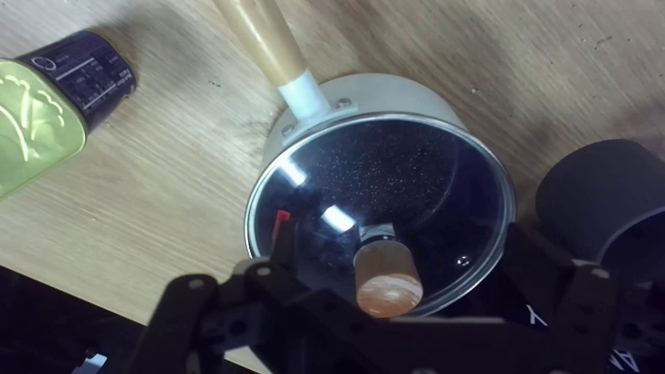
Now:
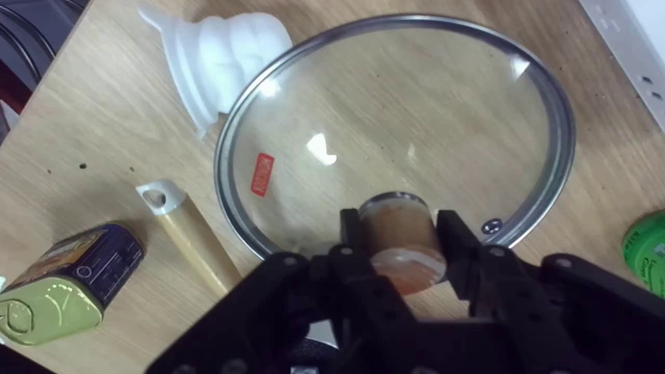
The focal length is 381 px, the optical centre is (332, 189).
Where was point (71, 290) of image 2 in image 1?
[27, 85]
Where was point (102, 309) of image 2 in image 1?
[85, 124]
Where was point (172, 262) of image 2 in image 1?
[177, 91]
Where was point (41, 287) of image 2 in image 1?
out of view
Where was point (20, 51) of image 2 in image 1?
out of view
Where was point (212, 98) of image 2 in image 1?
out of view
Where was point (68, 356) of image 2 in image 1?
[66, 261]
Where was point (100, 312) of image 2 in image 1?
[83, 128]
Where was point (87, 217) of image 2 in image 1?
[43, 29]
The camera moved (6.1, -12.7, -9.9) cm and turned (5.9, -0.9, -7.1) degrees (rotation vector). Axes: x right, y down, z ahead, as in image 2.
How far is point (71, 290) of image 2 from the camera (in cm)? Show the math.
In image 1: (27, 85)
Lens distortion: small
Without the rotation = (27, 85) rotated by (-5.9, 0.9, 7.1) degrees = (57, 92)
Disparity in y = 92 − 290 = -198 px
Pixels from centre = 92 − 189 = -97 px
Depth = (focal length × move down − pixels from centre × move ahead) / disparity = (381 × (-12.7) − (-97) × (-9.9)) / (-198) = (-4838.7 − 960.3) / (-198) = -5799 / (-198) = 29.3 cm
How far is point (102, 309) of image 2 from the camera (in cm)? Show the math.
In image 1: (85, 124)
Lens distortion: small
Without the rotation = (85, 124) rotated by (-5.9, 0.9, 7.1) degrees = (104, 135)
Disparity in y = 135 − 309 = -174 px
Pixels from centre = 135 − 189 = -54 px
Depth = (focal length × move down − pixels from centre × move ahead) / disparity = (381 × (-12.7) − (-54) × (-9.9)) / (-174) = (-4838.7 − 534.6) / (-174) = -5373.3 / (-174) = 30.9 cm
